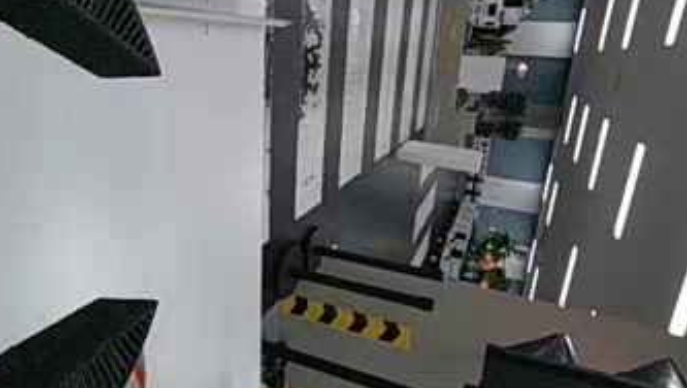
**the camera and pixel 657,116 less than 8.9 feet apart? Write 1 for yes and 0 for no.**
0

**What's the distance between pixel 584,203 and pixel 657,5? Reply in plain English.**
Looks like 11.3 feet.

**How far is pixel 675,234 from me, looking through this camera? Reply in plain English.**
Pixel 675,234 sits about 13.8 feet away.

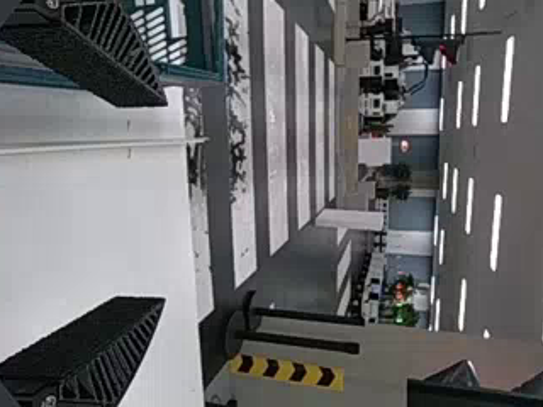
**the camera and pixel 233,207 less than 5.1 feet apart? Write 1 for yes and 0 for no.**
0

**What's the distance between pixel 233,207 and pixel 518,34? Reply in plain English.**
Looks like 16.8 feet.

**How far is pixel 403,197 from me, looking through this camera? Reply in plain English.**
Pixel 403,197 sits about 44.0 feet away.

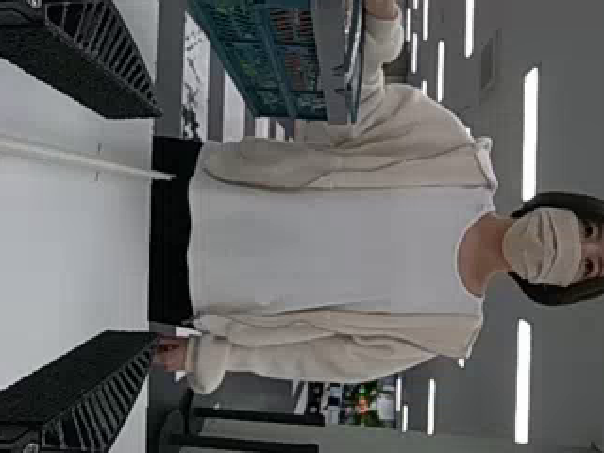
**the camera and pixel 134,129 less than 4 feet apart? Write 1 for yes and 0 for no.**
1

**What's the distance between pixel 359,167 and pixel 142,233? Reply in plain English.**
Looks like 1.3 feet.

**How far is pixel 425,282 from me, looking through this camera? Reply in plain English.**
Pixel 425,282 sits about 2.5 feet away.

